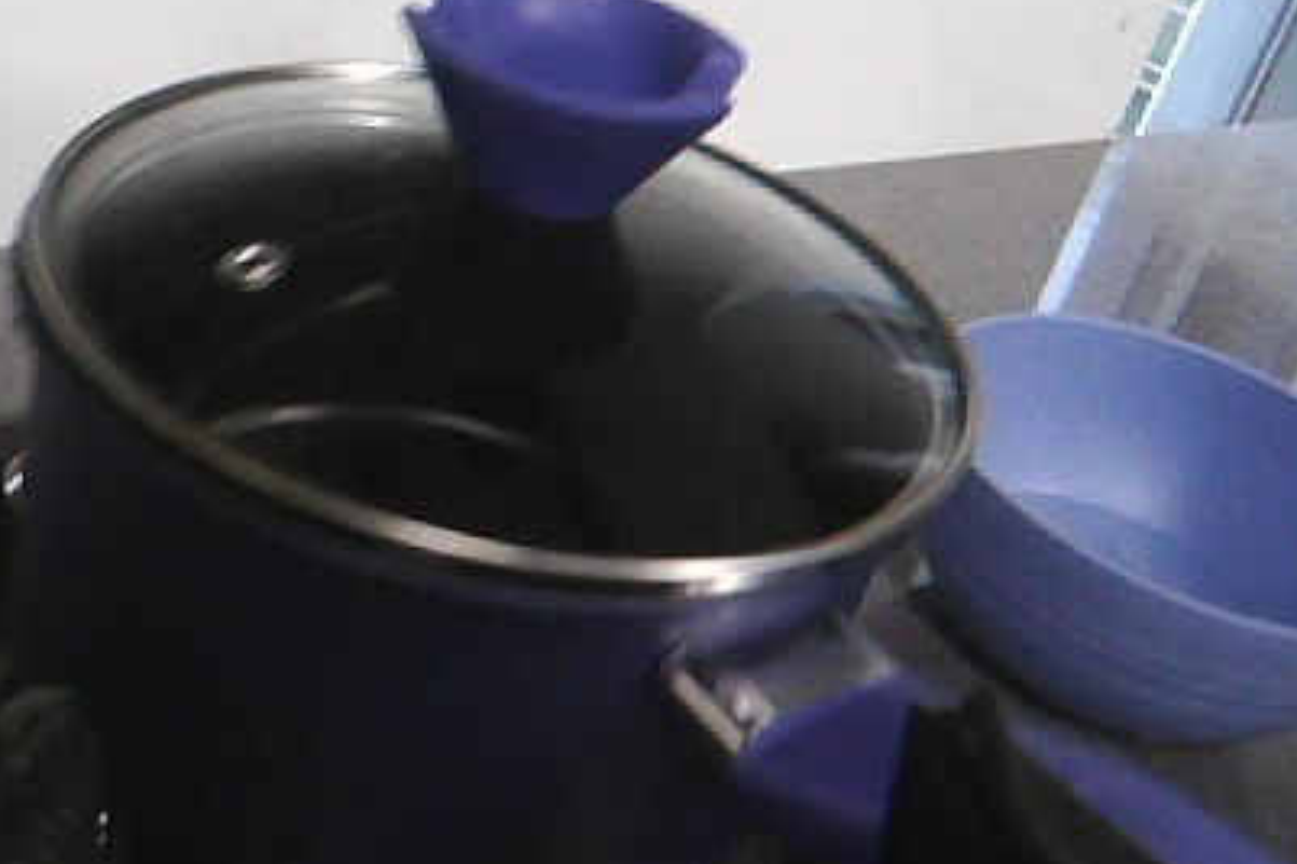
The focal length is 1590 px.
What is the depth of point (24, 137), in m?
0.520
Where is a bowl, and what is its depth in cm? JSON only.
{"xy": [1185, 558], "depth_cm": 49.8}
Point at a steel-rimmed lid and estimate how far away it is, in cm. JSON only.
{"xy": [334, 289], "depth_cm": 26.7}
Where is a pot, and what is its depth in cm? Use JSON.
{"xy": [428, 419], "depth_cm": 24.3}
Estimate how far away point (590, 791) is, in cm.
25.0
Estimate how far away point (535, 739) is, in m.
0.240
